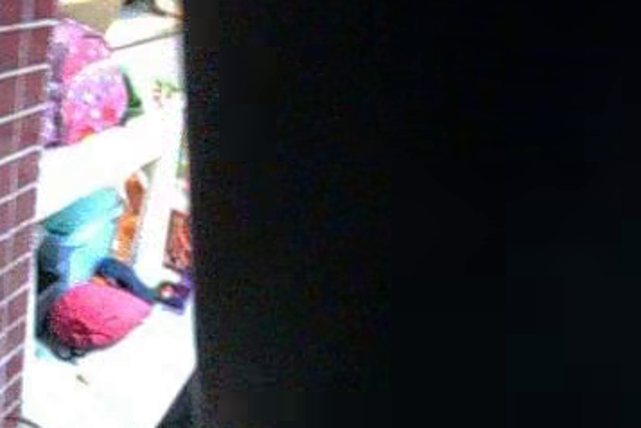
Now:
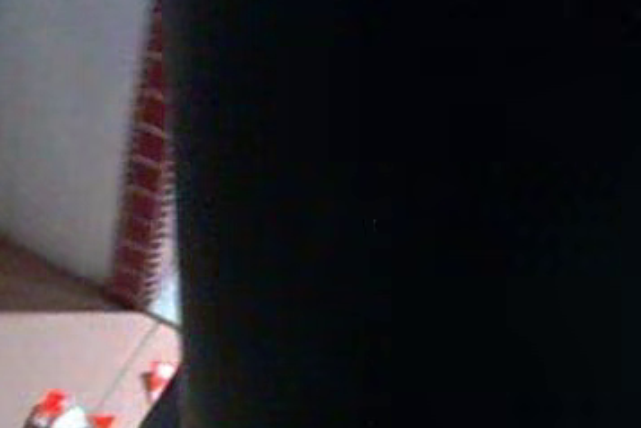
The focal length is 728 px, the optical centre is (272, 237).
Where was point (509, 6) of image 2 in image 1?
out of view
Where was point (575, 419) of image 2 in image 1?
out of view
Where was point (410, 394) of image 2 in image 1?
out of view
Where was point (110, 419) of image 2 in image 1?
out of view
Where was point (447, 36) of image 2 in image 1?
out of view
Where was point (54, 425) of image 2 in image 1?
out of view
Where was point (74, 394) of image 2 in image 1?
out of view
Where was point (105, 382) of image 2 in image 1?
out of view
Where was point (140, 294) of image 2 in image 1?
out of view
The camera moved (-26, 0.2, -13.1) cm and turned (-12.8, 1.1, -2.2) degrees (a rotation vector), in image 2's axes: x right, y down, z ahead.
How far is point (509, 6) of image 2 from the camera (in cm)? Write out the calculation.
In image 1: out of view, so can't triangulate
Estimated depth ~ 5.2 cm
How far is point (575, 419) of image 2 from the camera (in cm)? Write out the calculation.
In image 1: out of view, so can't triangulate
Estimated depth ~ 6.1 cm
